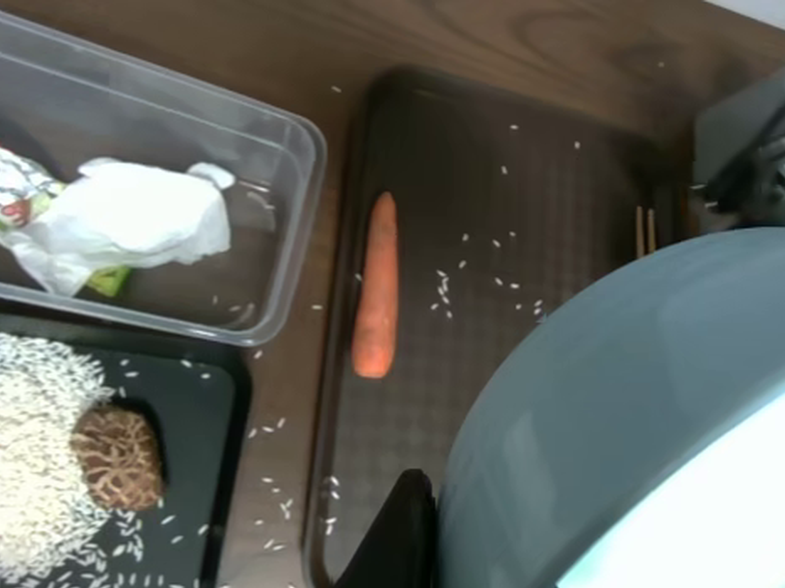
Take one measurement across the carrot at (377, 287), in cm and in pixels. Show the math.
Real span ≈ 13.8 cm
Opposite edges: (370, 379), (386, 193)
Apparent span = sqrt((386 - 370)^2 + (379 - 193)^2) = 187 px
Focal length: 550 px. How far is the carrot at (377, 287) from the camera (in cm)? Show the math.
Distance from the camera = focal length * real span / apparent span = 550 * 13.8 / 187 = 40.6 cm
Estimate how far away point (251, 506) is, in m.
0.347
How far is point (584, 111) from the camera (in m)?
0.502
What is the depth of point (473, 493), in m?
0.072
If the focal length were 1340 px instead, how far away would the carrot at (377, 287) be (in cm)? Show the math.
Distance from the camera = focal length * real span / apparent span = 1340 * 13.8 / 187 = 98.9 cm
